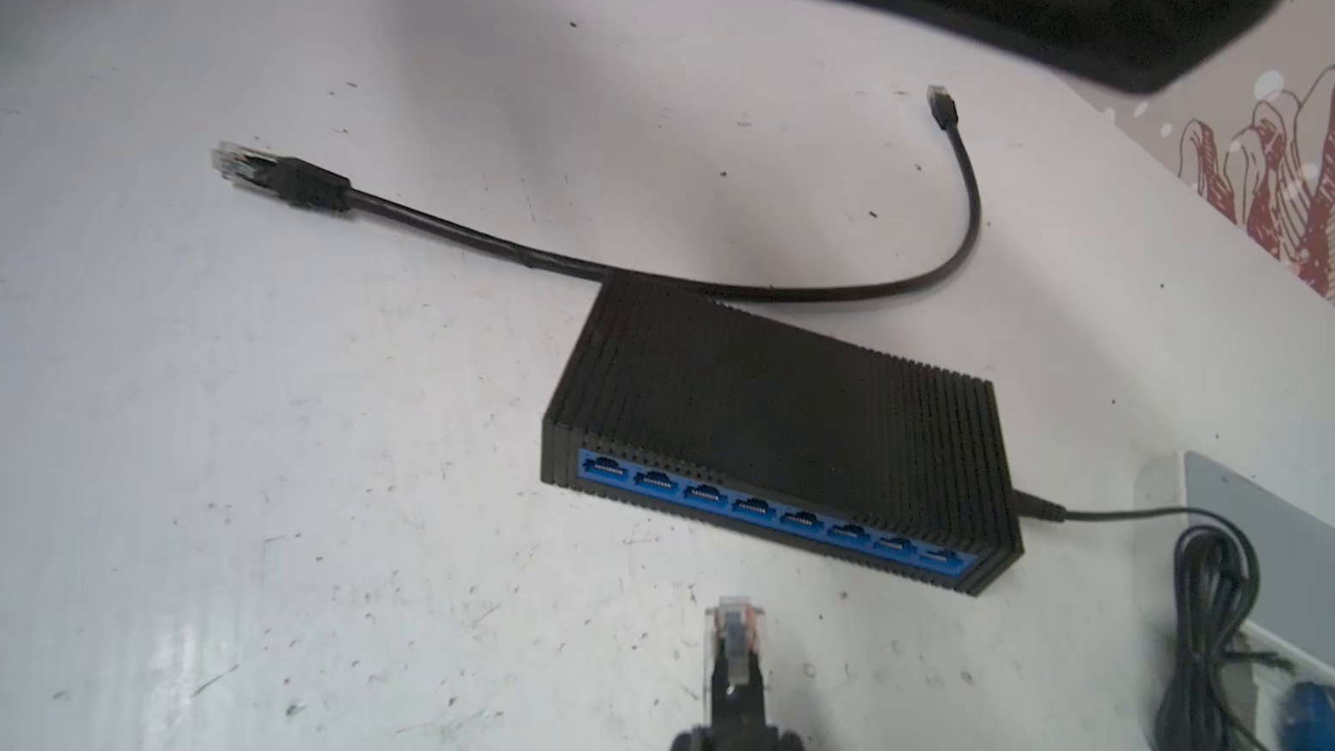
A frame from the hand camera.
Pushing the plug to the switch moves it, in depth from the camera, farther
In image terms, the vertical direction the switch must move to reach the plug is down.
